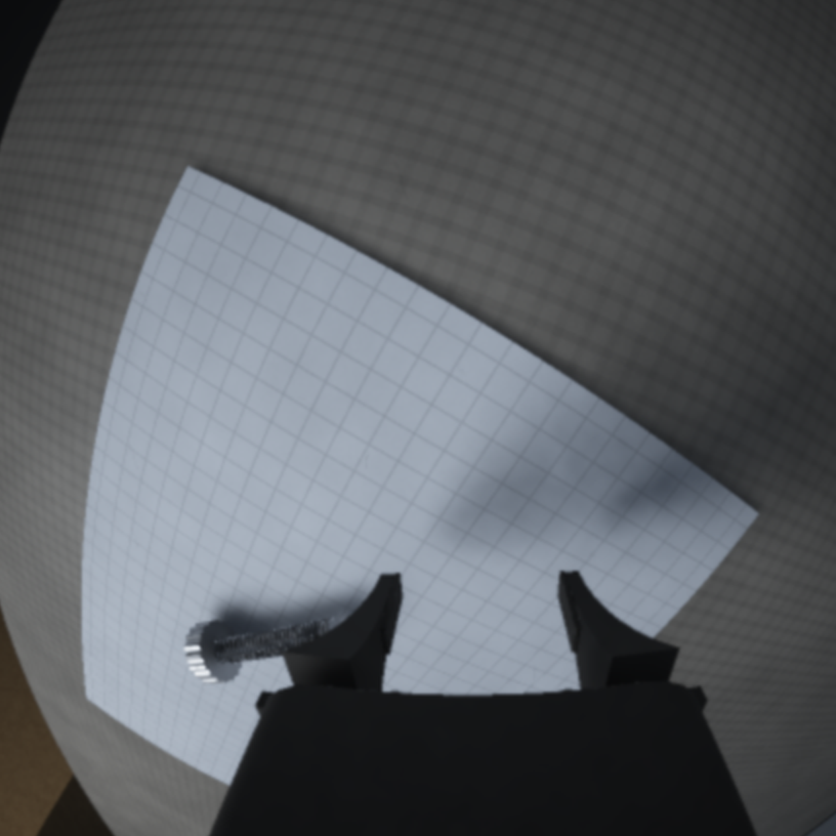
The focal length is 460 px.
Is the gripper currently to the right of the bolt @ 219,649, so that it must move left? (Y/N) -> Y.
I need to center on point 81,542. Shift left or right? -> Left.
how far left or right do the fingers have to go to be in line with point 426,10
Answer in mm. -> Left by 18 millimeters.
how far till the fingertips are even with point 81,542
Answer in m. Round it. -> 0.02 meters.
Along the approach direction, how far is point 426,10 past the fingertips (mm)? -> 24 millimeters.
